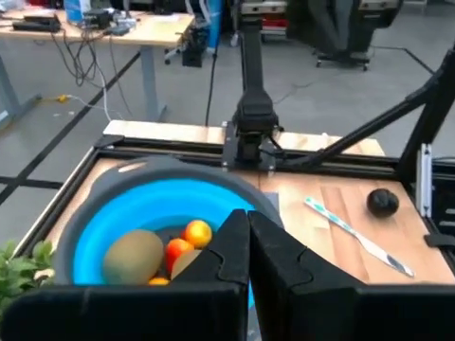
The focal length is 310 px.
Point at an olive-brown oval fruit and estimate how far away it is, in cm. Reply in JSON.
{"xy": [136, 254], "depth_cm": 28.5}
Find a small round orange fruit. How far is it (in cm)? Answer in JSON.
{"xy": [196, 233], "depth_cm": 33.9}
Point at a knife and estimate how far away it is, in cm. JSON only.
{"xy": [372, 247], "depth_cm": 55.6}
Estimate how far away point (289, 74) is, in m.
3.438
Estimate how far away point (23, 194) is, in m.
1.848
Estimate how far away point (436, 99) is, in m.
0.584
